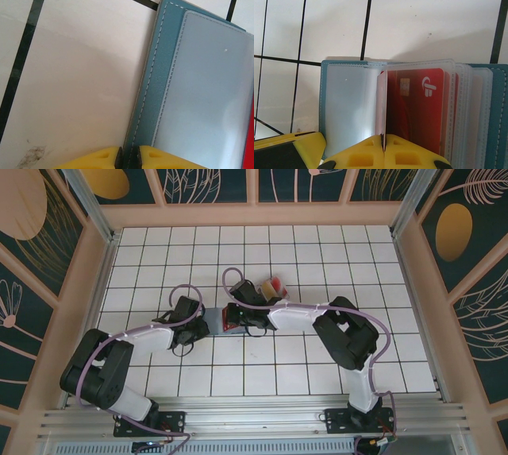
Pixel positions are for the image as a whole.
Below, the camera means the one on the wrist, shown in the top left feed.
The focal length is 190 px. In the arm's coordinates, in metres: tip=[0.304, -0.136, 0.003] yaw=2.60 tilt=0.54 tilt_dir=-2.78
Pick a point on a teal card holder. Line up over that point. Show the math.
Teal card holder: at (152, 90)
Going straight down, the gripper lands at: (128, 153)
Gap right in the image ≈ 0.012 m
Gap up in the image ≈ 0.032 m
Image right, in the arm's axes = (cos(yaw), sin(yaw)) = (cos(2.60), sin(2.60)) = (-0.857, 0.516)
Image up, in the arm's axes = (-sin(yaw), cos(yaw)) = (-0.516, -0.857)
Move = gap right * image right + gap up * image up = 0.012 * (-0.857, 0.516) + 0.032 * (-0.516, -0.857) = (-0.027, -0.021) m
Goal = tip + move = (0.304, -0.136) + (-0.027, -0.021) = (0.277, -0.157) m
Distance to move = sqrt((-0.027)^2 + (-0.021)^2) = 0.034 m
Lined up before moving (within 0.02 m)? 0.034 >= 0.02, so no
